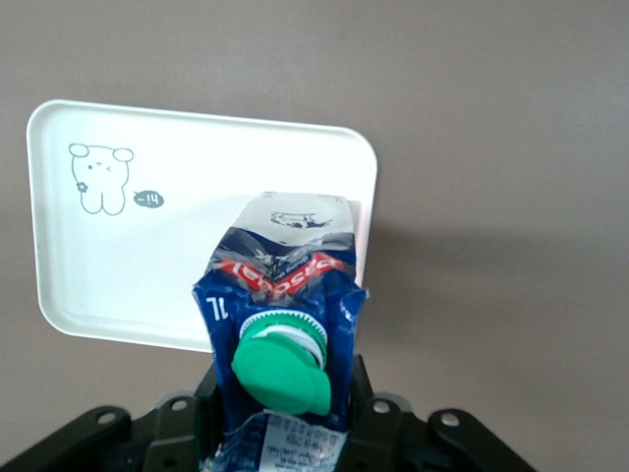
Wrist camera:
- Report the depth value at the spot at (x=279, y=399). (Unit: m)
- 0.124 m
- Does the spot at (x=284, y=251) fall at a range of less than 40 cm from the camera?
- yes
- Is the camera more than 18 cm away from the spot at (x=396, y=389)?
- yes
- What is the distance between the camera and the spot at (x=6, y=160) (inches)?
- 13.9 in
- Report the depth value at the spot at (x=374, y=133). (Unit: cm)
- 33.0 cm
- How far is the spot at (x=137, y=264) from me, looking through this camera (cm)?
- 36.9 cm
